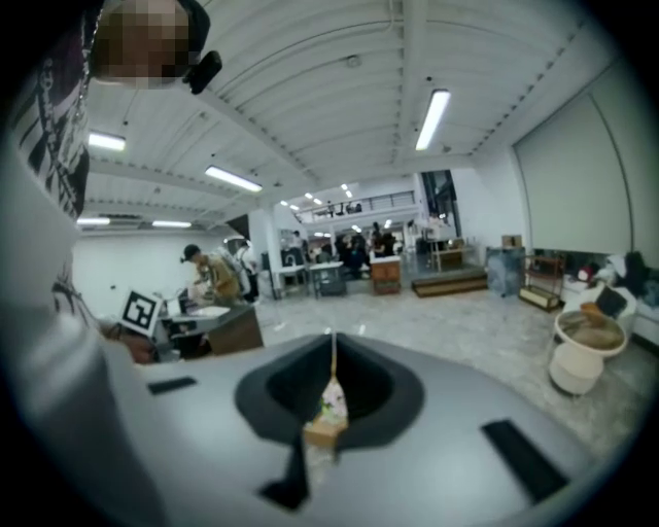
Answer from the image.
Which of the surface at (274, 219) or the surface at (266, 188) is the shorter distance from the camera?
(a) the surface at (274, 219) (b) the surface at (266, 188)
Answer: (b) the surface at (266, 188)
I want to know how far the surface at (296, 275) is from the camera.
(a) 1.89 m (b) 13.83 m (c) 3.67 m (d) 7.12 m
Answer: (c) 3.67 m
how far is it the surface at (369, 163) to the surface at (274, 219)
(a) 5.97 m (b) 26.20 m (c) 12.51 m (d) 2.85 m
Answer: (d) 2.85 m
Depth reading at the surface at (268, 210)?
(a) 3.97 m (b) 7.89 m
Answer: (a) 3.97 m
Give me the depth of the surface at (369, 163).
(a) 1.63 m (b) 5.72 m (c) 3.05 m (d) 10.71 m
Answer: (c) 3.05 m
